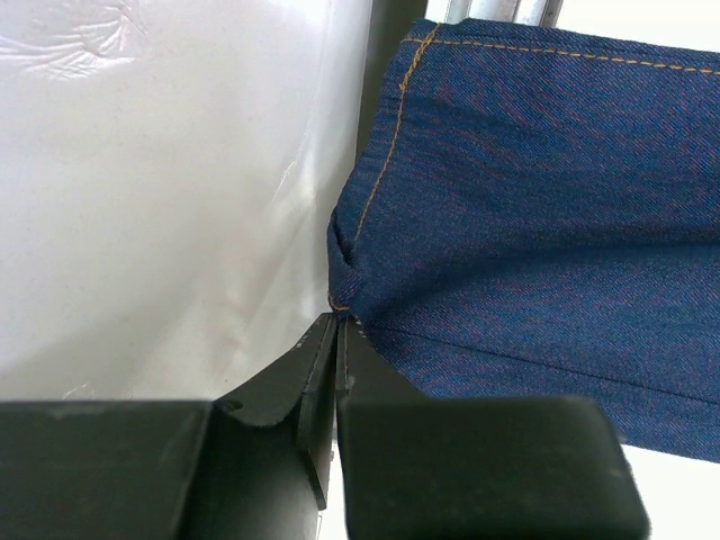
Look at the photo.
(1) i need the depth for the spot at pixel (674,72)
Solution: About 15.2 cm.
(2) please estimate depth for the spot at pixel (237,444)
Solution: About 4.1 cm.
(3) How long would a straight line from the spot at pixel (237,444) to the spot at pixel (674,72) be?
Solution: About 18.8 cm.
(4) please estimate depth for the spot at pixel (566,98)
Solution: About 16.0 cm.
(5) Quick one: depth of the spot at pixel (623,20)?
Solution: About 15.1 cm.
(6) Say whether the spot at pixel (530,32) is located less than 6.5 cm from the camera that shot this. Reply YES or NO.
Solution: NO.
